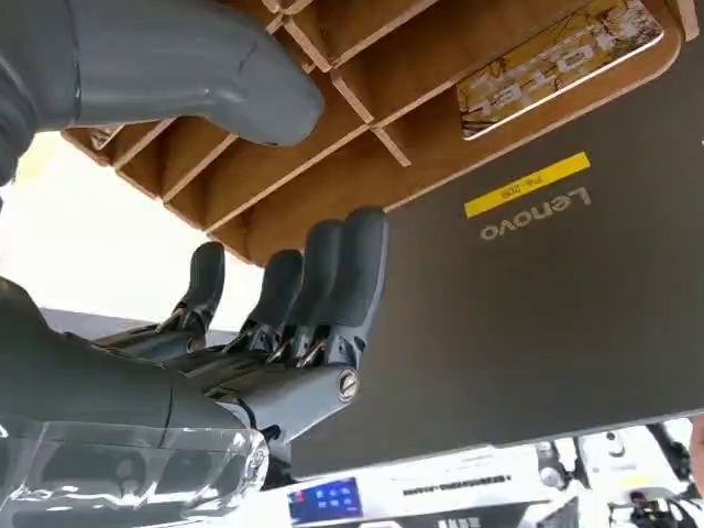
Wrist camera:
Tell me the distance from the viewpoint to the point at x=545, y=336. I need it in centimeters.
23.9

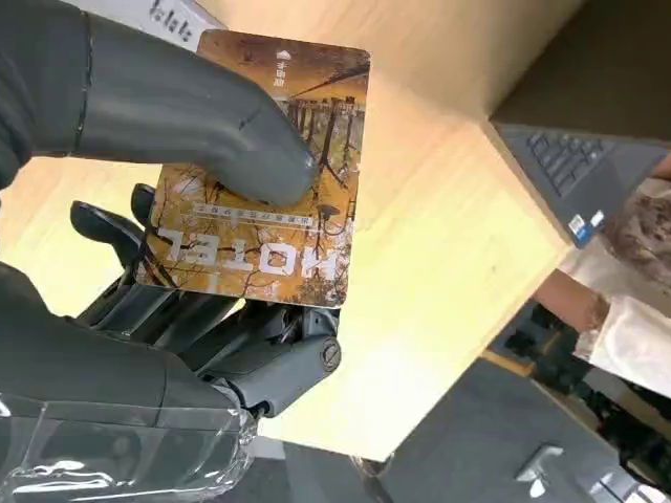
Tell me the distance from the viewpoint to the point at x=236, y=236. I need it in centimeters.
11.7

